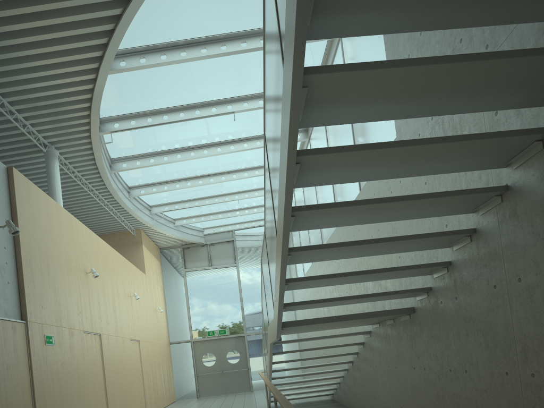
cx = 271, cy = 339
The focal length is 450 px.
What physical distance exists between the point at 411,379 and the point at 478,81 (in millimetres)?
3641

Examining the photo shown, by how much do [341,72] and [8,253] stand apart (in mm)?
5188

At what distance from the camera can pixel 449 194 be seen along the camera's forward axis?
3.07 meters

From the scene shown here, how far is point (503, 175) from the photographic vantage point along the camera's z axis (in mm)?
3126

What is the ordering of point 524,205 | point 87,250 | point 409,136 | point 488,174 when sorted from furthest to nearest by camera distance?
point 87,250, point 409,136, point 488,174, point 524,205

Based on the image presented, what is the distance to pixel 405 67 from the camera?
2.08 metres

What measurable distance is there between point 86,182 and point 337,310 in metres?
5.97

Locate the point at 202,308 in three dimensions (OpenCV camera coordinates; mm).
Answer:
(-2585, -1117, 16702)

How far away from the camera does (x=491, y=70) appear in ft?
7.18

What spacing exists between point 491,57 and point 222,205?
13.0 metres

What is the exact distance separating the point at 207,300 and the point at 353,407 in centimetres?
935

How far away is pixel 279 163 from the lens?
282 cm

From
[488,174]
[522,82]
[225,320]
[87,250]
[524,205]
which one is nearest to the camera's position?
[522,82]

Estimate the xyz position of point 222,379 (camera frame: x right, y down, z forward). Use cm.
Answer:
(-184, 150, 1668)

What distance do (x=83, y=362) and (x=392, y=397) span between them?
5.11 metres

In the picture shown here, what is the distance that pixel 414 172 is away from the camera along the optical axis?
298 centimetres

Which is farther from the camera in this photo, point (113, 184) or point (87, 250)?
point (113, 184)

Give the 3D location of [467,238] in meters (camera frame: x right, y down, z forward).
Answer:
(1.60, -0.83, 3.70)

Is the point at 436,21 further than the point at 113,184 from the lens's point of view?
No

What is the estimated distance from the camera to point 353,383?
335 inches

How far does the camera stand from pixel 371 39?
5493 mm

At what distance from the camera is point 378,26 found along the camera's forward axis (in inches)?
79.4

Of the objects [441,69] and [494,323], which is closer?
[441,69]
